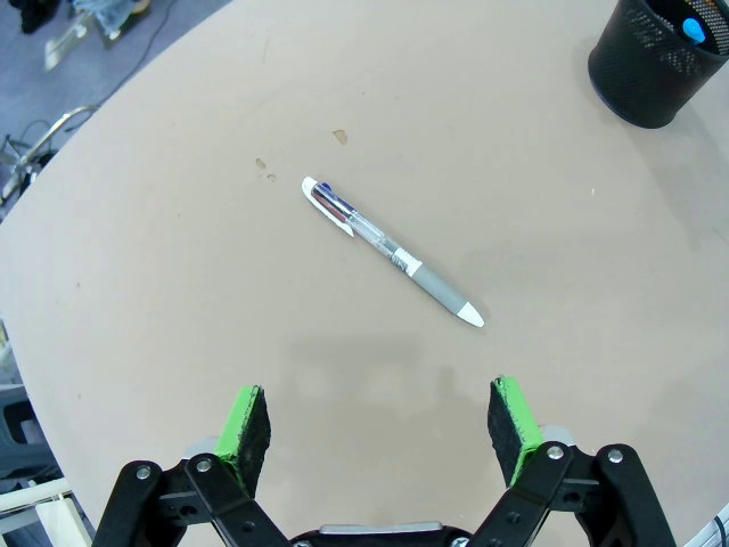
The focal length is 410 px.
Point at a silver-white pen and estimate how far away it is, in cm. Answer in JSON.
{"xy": [390, 250], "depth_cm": 24.3}
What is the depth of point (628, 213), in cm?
23.1
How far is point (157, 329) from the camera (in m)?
0.269
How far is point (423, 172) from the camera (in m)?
0.254
